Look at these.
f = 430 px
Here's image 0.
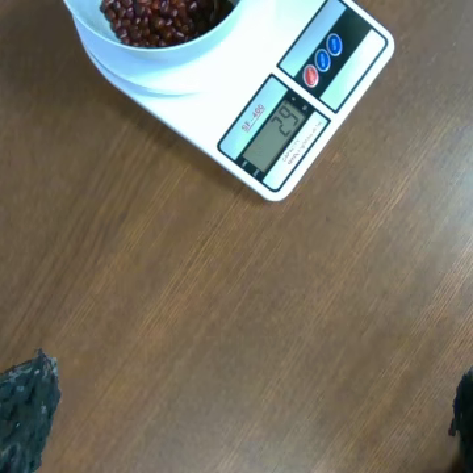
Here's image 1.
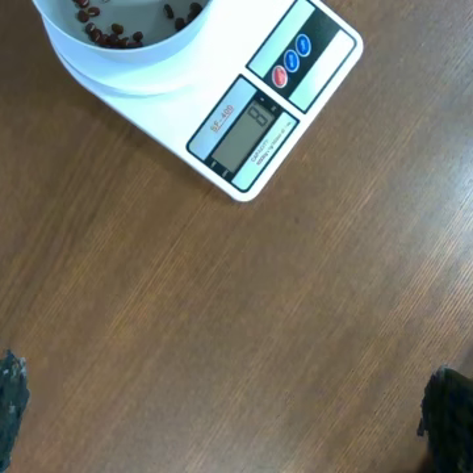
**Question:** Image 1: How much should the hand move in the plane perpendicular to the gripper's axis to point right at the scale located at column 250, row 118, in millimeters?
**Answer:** right: 13, up: 13

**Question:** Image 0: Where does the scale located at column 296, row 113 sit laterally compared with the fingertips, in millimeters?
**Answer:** right: 24

